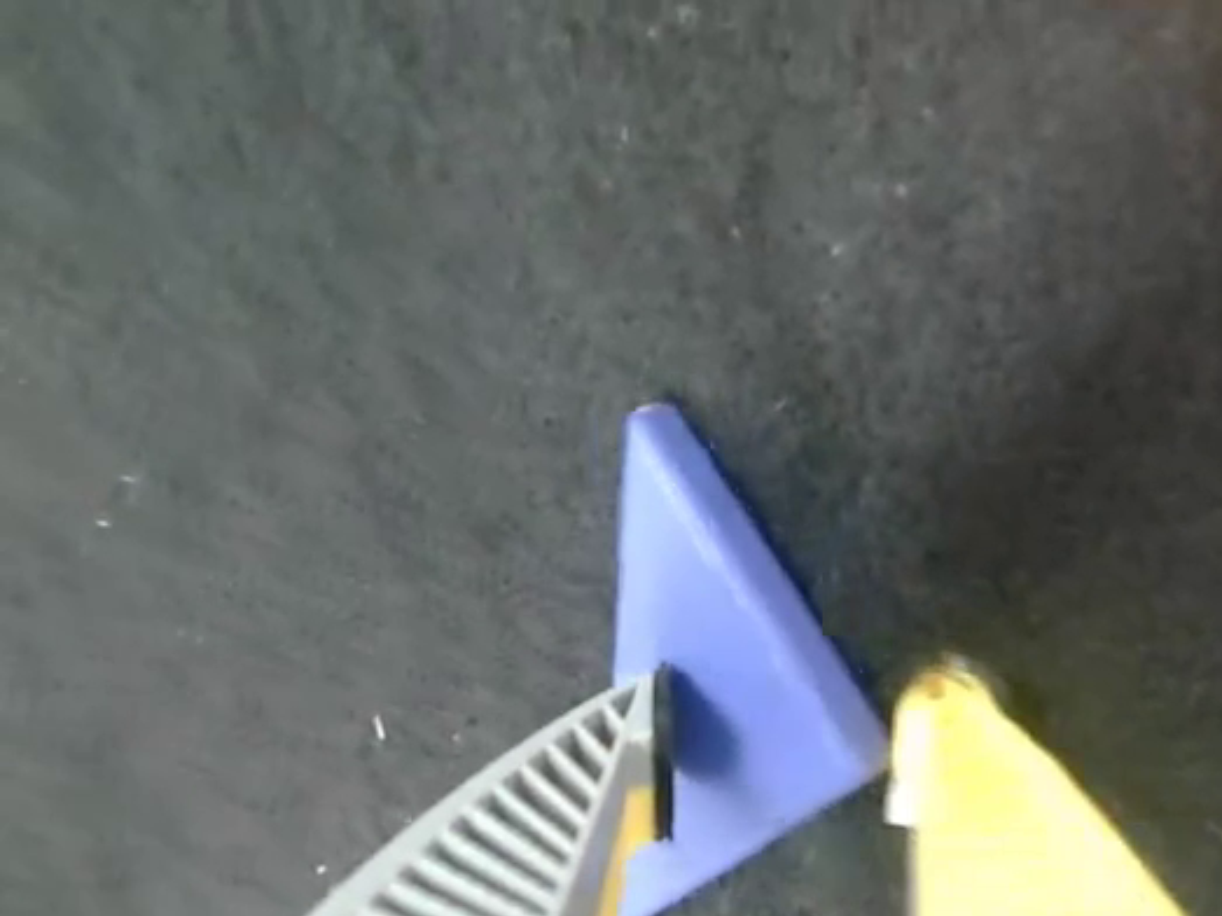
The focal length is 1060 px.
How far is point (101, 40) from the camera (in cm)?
12.7
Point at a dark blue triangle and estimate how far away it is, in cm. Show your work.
Position in the image: (781, 734)
Endpoints: (615, 667), (842, 663)
Apparent size = √((842 - 615)² + (667 - 663)²) = 227 px
Physical size ≈ 2.7 cm
Distance from the camera = focal length × physical size / apparent size = 1060 × 2.7 / 227 = 12.6 cm
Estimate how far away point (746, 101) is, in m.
0.110
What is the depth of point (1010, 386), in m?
0.110
